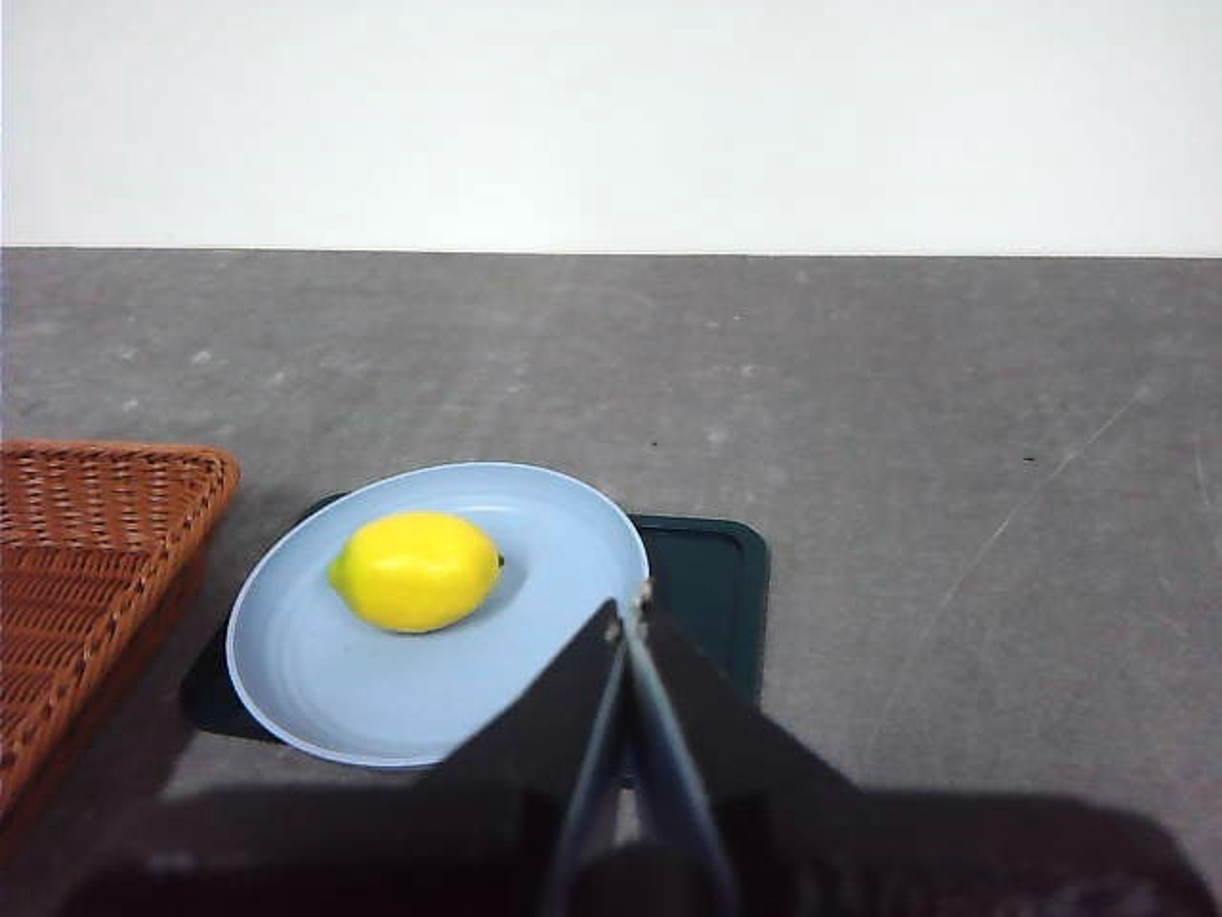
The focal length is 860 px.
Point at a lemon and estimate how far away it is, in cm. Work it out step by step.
Pixel: (413, 572)
Opposite edges: (348, 604), (486, 535)
Size in pixels = √((486 − 348)² + (604 − 535)²) = 154 px
True size ≈ 7.0 cm
Depth = focal length × true size ÷ size in pixels = 860 × 7.0 ÷ 154 = 39.1 cm
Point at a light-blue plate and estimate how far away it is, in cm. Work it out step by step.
Pixel: (354, 692)
Opposite edges: (268, 727), (567, 478)
Size in pixels = √((567 − 268)² + (727 − 478)²) = 389 px
True size ≈ 19.5 cm
Depth = focal length × true size ÷ size in pixels = 860 × 19.5 ÷ 389 = 43.1 cm
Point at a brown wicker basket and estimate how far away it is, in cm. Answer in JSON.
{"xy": [107, 524], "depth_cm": 47.3}
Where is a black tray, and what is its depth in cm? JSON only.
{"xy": [707, 562], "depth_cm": 45.9}
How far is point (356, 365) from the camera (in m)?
0.65
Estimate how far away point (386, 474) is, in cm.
54.3
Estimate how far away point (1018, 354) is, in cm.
61.6
